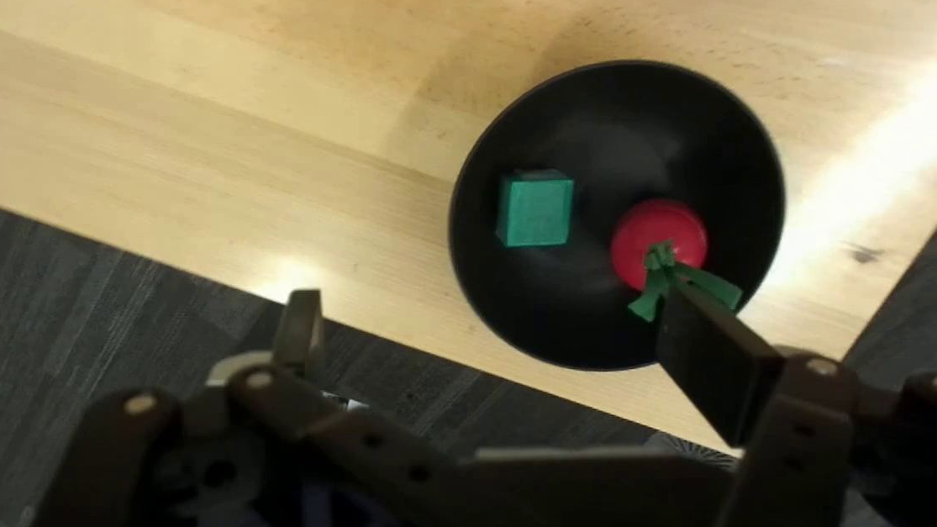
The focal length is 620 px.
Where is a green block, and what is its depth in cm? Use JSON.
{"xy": [538, 213], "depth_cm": 36.5}
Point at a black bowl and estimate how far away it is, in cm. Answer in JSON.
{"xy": [618, 98], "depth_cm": 34.8}
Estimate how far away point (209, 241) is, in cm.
44.3
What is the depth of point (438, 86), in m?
0.378
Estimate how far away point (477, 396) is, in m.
1.487
